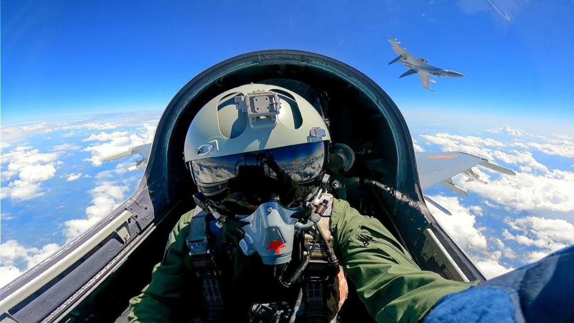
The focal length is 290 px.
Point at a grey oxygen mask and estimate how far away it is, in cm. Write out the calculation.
Position in the image: (270, 233)
Edge pixels: (263, 263), (277, 200)
Span in the image = √((277 − 263)² + (263 − 200)²) = 65 px
Physical span ≈ 10.9 cm
Depth = focal length × physical span / span in the image = 290 × 10.9 / 65 = 48.6 cm
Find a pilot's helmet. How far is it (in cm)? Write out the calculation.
Position in the image: (258, 146)
Edge pixels: (185, 159), (329, 135)
Span in the image = √((329 − 185)² + (159 − 135)²) = 146 px
Physical span ≈ 26.9 cm
Depth = focal length × physical span / span in the image = 290 × 26.9 / 146 = 53.4 cm
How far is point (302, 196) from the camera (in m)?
0.544
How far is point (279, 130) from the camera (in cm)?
52.9
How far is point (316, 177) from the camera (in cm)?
56.8
